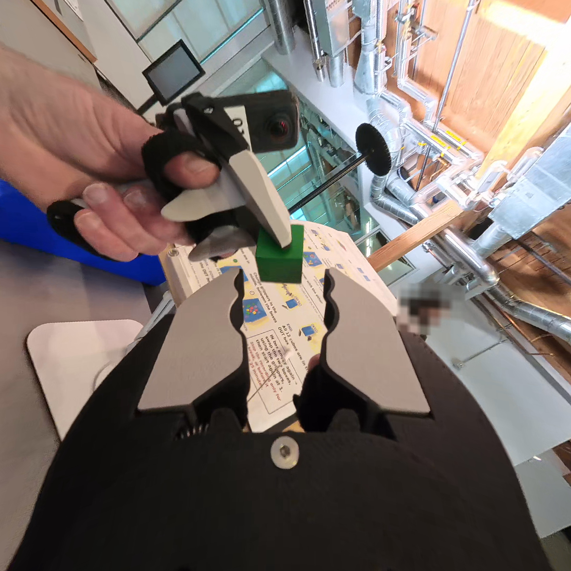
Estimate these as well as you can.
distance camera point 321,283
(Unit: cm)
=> 37.9 cm.
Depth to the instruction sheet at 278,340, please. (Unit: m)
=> 0.293 m.
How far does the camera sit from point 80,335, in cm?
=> 31.9 cm.
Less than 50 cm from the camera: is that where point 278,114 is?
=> Yep.
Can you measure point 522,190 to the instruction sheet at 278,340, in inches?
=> 94.2 in.
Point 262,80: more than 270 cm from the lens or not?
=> Yep.
